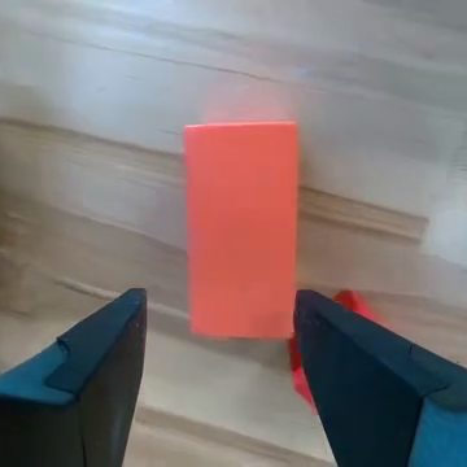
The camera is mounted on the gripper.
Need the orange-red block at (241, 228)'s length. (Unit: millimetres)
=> roughly 57mm
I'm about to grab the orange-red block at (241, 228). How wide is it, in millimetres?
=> roughly 28mm
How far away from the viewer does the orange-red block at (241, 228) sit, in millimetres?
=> roughly 109mm
